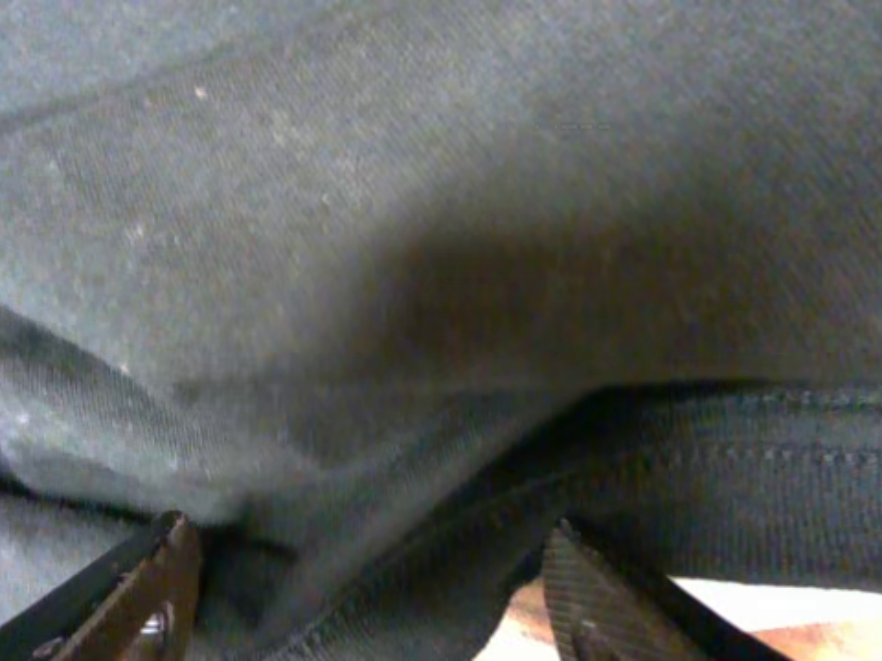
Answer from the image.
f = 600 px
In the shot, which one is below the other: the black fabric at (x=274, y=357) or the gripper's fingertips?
the gripper's fingertips
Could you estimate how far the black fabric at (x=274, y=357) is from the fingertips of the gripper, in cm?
3cm
